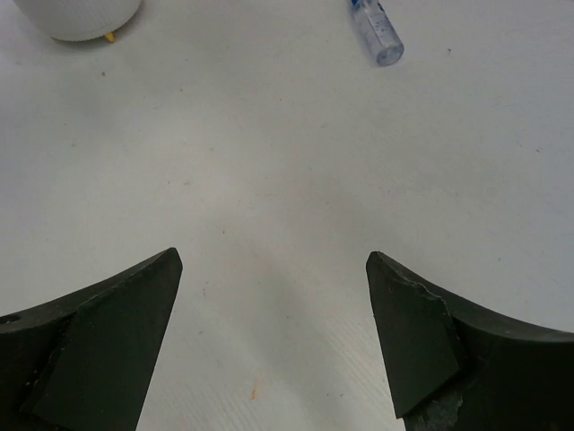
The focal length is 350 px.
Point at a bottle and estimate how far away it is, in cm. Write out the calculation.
Position in the image: (378, 31)
Edges: (363, 37), (389, 22)
Size in the image = √((389 − 363)² + (37 − 22)²) = 30 px
True size ≈ 3.1 cm
Distance = focal length × true size ÷ size in the image = 350 × 3.1 ÷ 30 = 36.2 cm
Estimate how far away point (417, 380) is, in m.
0.096
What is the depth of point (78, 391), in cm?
7.9
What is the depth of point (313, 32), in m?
0.426
